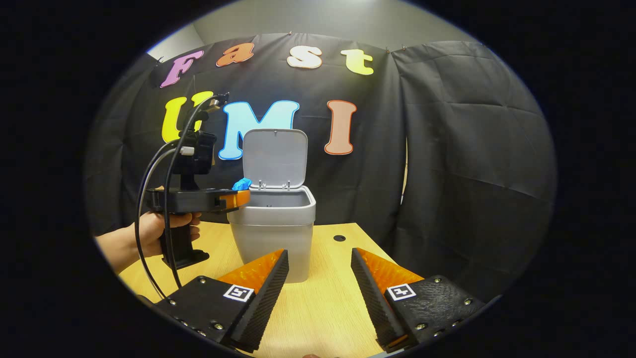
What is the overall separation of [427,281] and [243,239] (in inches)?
12.80

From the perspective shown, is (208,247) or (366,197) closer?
(208,247)

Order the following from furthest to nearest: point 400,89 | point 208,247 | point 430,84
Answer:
1. point 400,89
2. point 430,84
3. point 208,247

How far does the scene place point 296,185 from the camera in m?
0.474

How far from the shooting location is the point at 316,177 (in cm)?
72.3

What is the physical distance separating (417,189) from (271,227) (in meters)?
0.667

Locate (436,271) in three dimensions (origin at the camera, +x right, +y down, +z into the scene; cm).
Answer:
(57.5, 48.8, 49.7)

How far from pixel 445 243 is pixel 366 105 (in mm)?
846

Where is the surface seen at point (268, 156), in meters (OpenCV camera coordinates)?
(-0.146, -0.088, 0.425)

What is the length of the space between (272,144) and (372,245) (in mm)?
558

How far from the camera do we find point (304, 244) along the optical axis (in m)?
0.315

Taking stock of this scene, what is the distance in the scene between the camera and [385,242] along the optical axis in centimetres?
82.3

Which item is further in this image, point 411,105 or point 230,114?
point 411,105

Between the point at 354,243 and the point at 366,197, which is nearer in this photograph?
the point at 354,243

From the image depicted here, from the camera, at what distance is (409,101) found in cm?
61.8

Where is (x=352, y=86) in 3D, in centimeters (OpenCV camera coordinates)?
(15.9, -54.6, 62.9)

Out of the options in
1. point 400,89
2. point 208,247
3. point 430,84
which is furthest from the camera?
point 400,89

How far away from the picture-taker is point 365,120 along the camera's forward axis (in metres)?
0.700

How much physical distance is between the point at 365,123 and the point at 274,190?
0.571m

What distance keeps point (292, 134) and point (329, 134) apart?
0.956ft

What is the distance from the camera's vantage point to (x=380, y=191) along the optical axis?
774 millimetres

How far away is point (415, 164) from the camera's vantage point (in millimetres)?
650

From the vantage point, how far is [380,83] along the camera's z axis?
64.2 centimetres
